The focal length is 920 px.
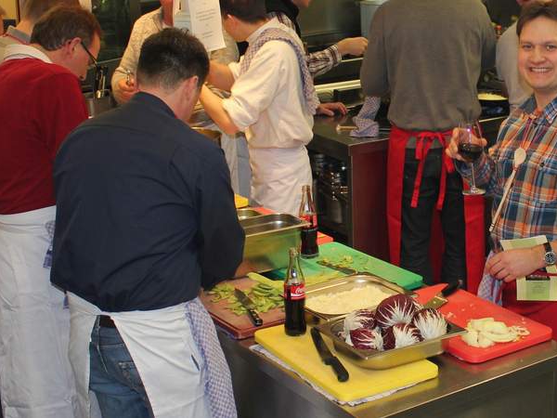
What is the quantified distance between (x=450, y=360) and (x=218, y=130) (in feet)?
9.38

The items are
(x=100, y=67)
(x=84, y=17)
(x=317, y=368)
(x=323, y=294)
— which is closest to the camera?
(x=317, y=368)

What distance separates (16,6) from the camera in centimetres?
622

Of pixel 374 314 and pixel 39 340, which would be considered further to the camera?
pixel 39 340

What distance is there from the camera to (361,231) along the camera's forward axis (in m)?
5.03

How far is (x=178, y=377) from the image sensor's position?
2541 mm

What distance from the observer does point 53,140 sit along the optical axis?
3.26 metres

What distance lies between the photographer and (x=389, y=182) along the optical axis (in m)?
4.75

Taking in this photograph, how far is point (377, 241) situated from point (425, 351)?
8.95ft

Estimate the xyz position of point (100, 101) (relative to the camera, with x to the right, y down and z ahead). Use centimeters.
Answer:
(-103, -62, 536)

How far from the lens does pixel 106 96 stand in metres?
5.60

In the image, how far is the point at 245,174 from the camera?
534 centimetres

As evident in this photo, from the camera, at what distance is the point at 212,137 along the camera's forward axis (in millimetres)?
4450

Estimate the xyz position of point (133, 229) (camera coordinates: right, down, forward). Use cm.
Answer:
(-38, 5, 240)

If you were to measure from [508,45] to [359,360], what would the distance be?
2596mm

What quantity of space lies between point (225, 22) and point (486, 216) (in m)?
1.83

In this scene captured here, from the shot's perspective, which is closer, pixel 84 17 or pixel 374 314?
pixel 374 314

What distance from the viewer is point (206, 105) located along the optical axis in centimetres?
388

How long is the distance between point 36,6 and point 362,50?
7.15ft

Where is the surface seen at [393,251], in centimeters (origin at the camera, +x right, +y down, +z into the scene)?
(61, 22, 484)

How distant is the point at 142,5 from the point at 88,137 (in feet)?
12.3

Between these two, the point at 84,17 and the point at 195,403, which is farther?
the point at 84,17

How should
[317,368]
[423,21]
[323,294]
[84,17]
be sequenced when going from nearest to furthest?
[317,368] < [323,294] < [84,17] < [423,21]
